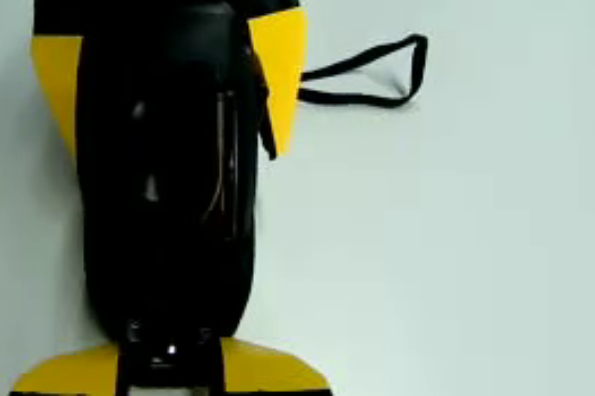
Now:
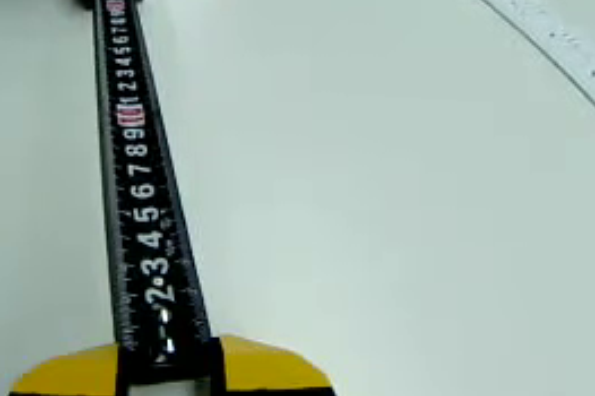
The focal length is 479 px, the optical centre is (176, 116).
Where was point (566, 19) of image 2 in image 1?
out of view
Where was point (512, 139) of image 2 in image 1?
out of view
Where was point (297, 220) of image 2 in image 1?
out of view
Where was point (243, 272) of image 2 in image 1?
out of view
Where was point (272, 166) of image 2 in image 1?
out of view
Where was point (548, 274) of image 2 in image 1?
out of view
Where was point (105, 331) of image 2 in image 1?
out of view
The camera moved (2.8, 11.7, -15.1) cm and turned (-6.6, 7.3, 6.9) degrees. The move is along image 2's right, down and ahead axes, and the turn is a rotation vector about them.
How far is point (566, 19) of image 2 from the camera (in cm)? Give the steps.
Same point in image 1: out of view, so can't triangulate
Depth ≈ 25.5 cm
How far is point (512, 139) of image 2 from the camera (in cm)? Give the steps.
Same point in image 1: out of view, so can't triangulate
Depth ≈ 17.7 cm
